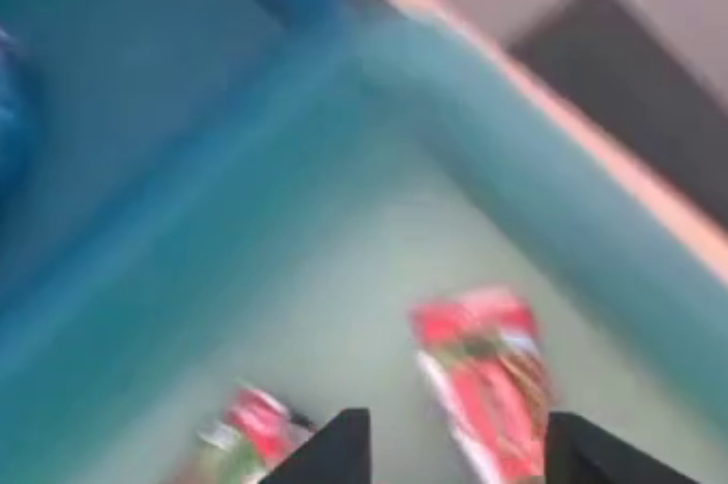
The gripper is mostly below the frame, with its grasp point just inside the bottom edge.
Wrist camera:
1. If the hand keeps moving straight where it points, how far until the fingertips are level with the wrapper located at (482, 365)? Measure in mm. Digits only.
63
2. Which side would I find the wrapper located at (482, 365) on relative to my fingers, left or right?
right
